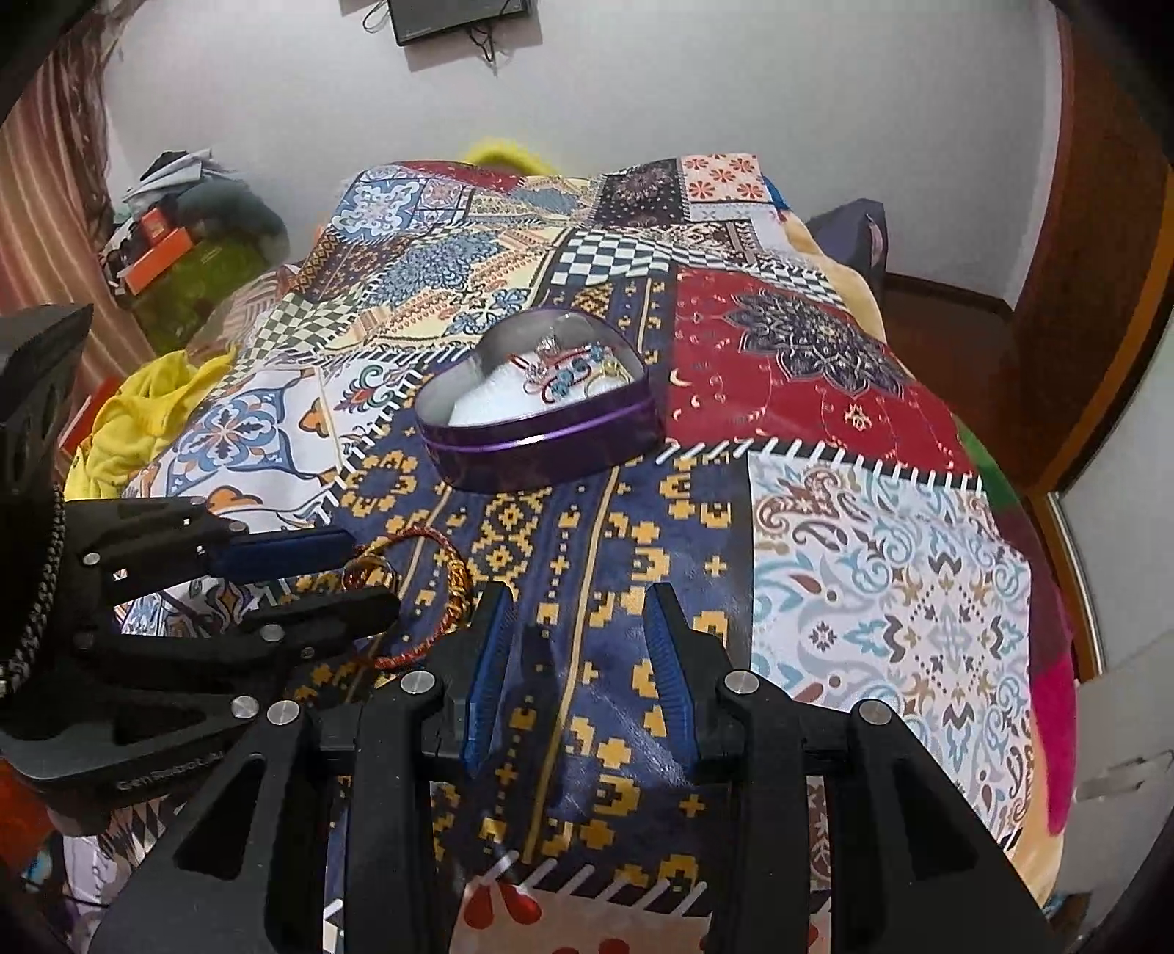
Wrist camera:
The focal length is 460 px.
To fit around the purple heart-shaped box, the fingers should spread 9.3cm.
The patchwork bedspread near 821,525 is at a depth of 13.5cm.
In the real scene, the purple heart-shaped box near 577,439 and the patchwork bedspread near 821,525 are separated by 9.3cm, point to point.
